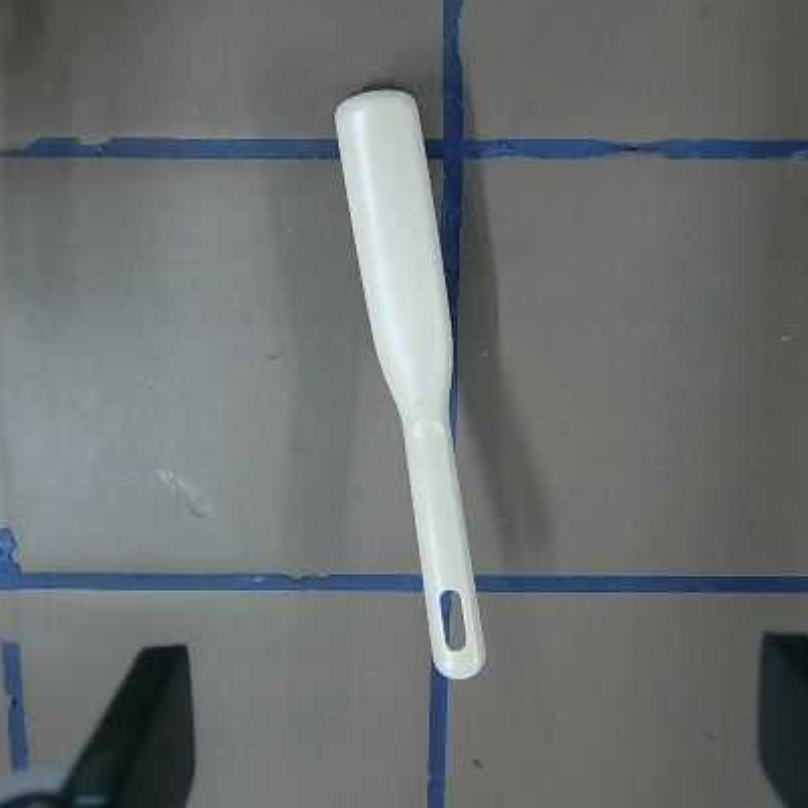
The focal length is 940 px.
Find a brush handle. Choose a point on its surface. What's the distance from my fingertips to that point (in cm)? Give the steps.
Where the fingertips would meet: pixel (467, 661), depth ≈ 16.0 cm
Brush handle: pixel (379, 127), depth ≈ 43.7 cm
Forward = object depth − fingertip depth = 43.7 − 16.0 = 27.7 cm
Right of the fingertips ≈ -2.1 cm
Down from the fingertips ≈ -14.9 cm
Straight-line distance = √(forward² + right² + down²) = √(27.7² + (-2.1)² + (-14.9)²) = 31.5 cm
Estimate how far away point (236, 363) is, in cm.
50.0
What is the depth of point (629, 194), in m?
0.48
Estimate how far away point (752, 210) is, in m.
0.48
